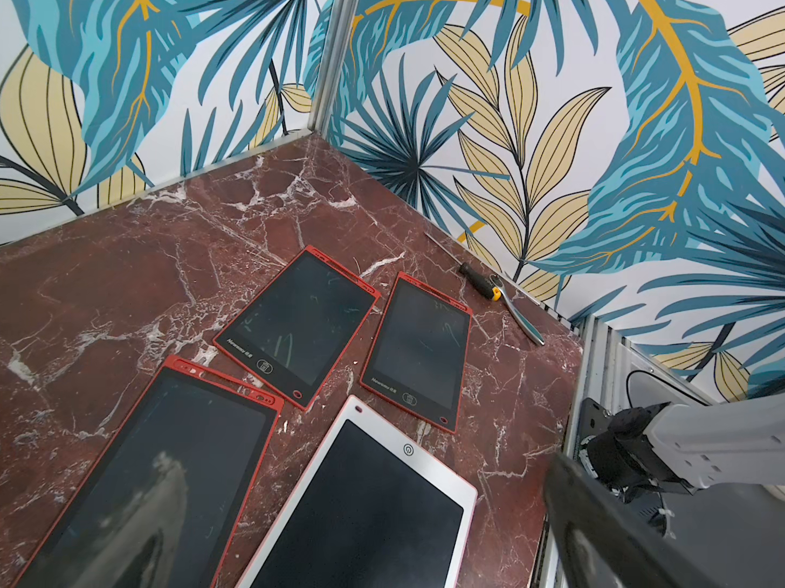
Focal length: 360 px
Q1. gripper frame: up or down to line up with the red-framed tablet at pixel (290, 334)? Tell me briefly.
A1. Go down.

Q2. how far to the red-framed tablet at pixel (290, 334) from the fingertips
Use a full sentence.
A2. The Euclidean distance from the gripper fingertips to the red-framed tablet at pixel (290, 334) is 41.1 centimeters.

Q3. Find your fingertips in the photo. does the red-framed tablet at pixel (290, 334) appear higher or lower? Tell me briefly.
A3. In the photo, the red-framed tablet at pixel (290, 334) appears higher than the fingertips.

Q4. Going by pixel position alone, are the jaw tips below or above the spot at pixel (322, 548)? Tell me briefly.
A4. In the image, the jaw tips are above the spot at pixel (322, 548).

